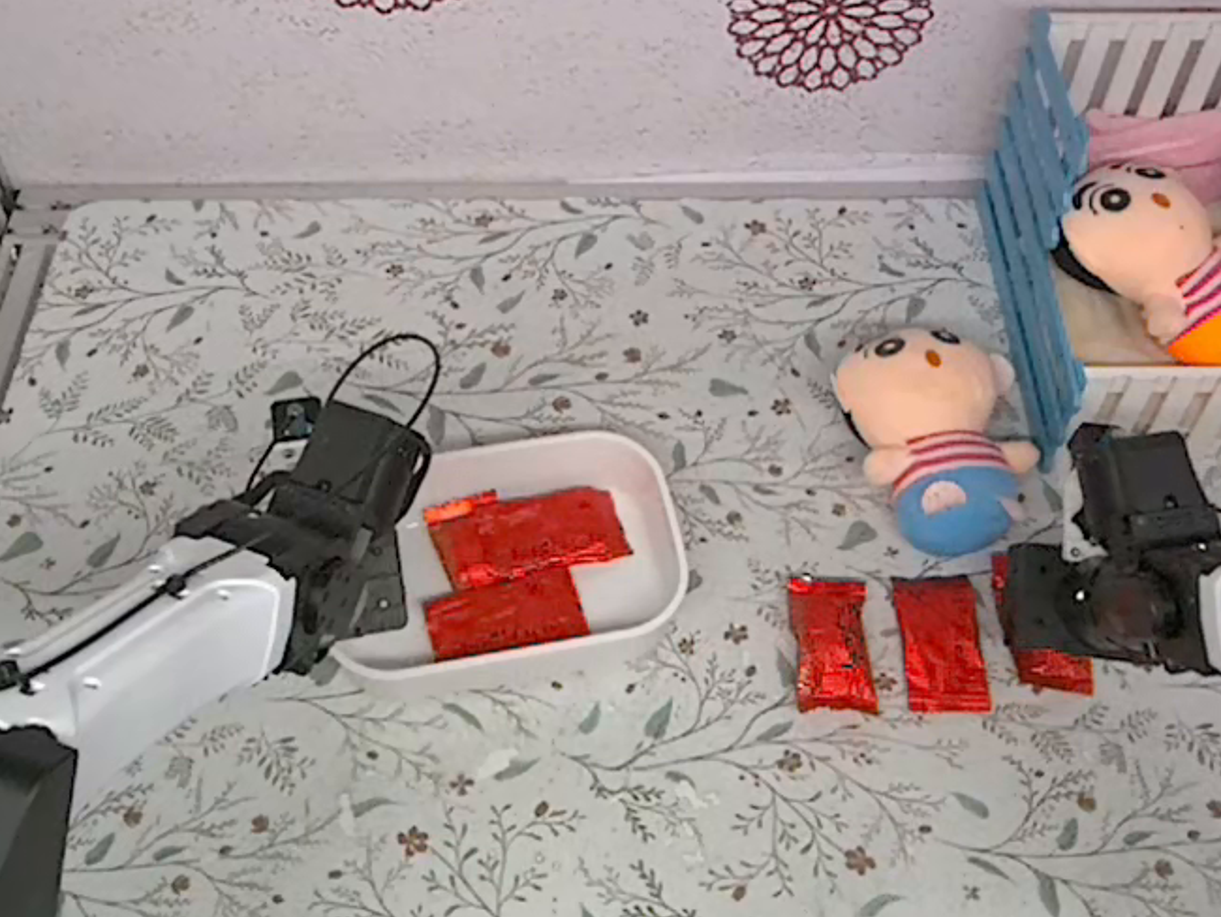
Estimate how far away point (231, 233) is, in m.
1.218
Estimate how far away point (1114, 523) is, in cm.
79.3
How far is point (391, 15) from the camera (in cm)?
115.2
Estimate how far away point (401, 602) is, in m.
0.849
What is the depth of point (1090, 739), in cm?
92.3
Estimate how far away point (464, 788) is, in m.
0.901
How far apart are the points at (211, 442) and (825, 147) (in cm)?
59.7
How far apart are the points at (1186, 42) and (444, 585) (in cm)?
69.9
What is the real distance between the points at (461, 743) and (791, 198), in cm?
57.0
